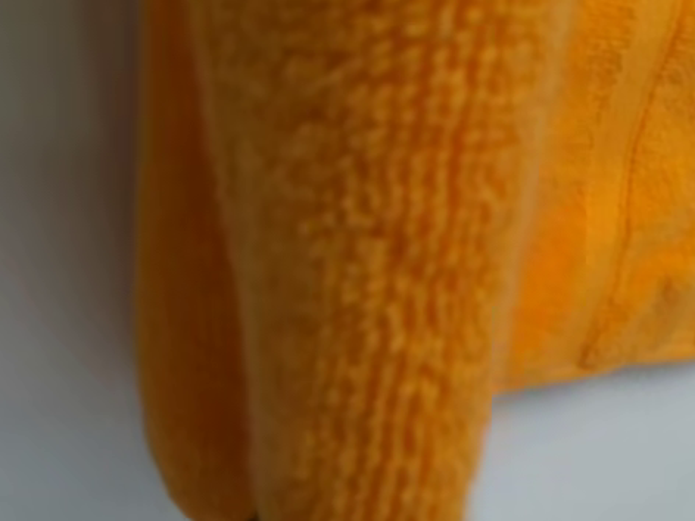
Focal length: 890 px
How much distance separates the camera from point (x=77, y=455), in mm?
~190 mm.
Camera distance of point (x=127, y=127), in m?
~0.167 m.
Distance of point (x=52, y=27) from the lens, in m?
~0.153 m.
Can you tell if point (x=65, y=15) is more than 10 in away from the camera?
No.
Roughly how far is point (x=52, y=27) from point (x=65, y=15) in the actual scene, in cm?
~0.3 cm.
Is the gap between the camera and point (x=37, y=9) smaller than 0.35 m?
Yes.
